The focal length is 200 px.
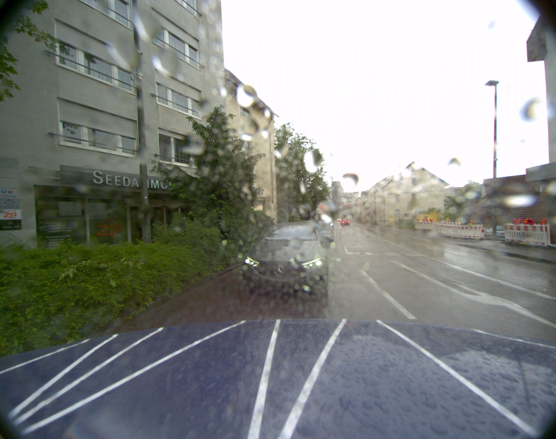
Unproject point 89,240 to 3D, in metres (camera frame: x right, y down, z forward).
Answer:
(-8.77, 0.87, 9.02)

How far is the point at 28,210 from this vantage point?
19.7ft

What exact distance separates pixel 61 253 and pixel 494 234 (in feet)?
64.1

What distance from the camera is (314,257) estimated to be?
4.32 metres

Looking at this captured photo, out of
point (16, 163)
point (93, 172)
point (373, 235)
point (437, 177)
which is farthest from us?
point (437, 177)

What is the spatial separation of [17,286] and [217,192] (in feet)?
15.1

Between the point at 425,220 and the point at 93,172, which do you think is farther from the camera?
the point at 425,220

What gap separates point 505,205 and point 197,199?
36541 millimetres

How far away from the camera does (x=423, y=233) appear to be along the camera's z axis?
773 inches

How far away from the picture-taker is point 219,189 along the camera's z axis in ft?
25.3

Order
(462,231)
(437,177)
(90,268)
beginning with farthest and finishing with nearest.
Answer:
(437,177) > (462,231) > (90,268)

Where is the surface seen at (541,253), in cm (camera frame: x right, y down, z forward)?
(1143, 140, 852)

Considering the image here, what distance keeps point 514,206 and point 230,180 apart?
117ft

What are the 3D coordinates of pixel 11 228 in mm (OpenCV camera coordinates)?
(-7867, 192, 5745)

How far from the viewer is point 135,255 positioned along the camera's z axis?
391 centimetres

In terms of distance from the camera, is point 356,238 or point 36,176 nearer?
point 36,176

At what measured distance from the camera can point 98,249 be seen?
30.1 feet

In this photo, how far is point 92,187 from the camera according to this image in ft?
22.6

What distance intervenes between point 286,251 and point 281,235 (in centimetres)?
212

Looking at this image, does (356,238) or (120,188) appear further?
(356,238)

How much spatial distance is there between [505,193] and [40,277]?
54.5 meters

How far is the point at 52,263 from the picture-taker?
117 inches

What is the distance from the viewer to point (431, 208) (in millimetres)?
35111
